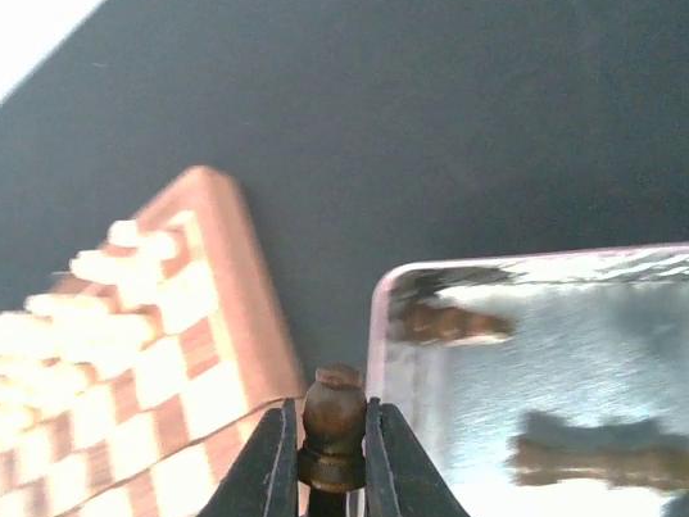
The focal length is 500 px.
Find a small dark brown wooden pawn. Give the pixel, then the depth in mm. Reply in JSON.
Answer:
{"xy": [334, 408], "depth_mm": 87}

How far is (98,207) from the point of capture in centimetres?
36.8

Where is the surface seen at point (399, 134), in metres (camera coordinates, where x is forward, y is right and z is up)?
(0.249, 0.027, 0.061)

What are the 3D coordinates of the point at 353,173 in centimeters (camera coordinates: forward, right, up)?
(25.7, 0.4, 4.3)

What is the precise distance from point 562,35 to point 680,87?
5.2cm

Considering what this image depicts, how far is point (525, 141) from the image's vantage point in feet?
0.71

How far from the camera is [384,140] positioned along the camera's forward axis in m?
0.25

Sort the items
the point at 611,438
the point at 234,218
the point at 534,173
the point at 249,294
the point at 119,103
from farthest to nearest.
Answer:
the point at 119,103 → the point at 234,218 → the point at 249,294 → the point at 534,173 → the point at 611,438

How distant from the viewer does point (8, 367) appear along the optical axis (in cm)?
31.5

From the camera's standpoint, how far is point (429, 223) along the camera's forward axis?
231 mm

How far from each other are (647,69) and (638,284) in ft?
0.28

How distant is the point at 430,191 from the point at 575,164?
2.39 inches

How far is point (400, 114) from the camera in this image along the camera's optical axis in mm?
251

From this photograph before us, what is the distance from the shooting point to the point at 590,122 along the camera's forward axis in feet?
0.68

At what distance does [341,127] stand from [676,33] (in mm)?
147

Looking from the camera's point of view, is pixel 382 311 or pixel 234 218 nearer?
pixel 382 311

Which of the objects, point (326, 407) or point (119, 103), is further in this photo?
point (119, 103)

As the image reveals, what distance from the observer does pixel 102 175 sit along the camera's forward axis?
37.5 centimetres
